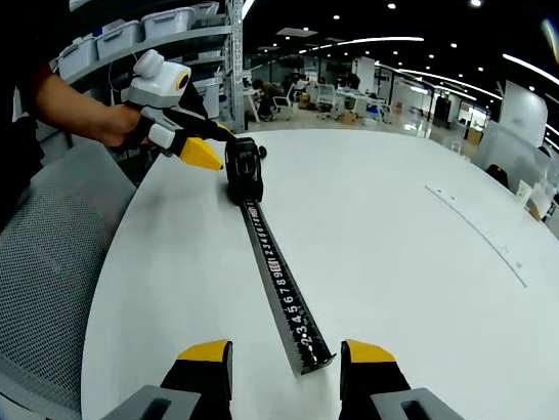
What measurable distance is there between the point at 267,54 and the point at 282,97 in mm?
2300

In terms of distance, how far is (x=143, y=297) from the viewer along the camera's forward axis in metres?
0.170

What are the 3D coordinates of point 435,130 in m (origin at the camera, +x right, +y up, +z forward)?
(3.630, 2.022, 3.925)

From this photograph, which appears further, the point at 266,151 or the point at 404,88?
the point at 404,88

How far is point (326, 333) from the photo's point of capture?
14.9 centimetres

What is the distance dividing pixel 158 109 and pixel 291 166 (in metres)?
0.260

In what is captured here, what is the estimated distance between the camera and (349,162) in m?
0.444

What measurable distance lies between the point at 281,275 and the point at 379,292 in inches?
3.80

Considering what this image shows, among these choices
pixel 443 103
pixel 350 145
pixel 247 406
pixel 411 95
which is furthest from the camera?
pixel 411 95

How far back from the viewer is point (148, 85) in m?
0.201

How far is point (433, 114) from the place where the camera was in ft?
13.362

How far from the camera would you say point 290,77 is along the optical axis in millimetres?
4898

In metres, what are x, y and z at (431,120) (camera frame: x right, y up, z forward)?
(3.740, 2.401, 4.142)

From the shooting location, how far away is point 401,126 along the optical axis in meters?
4.096

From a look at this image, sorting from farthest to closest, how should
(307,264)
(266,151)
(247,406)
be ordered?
(266,151) > (307,264) > (247,406)

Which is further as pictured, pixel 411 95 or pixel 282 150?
pixel 411 95

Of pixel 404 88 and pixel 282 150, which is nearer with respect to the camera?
pixel 282 150

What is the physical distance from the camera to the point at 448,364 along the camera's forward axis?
108 mm

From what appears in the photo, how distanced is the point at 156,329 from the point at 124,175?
0.348m

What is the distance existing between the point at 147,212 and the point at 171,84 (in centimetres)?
19.1

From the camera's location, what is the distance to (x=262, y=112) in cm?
390.5

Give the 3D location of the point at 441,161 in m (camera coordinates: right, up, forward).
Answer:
(0.526, 0.179, 0.556)

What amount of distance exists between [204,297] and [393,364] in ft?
0.532
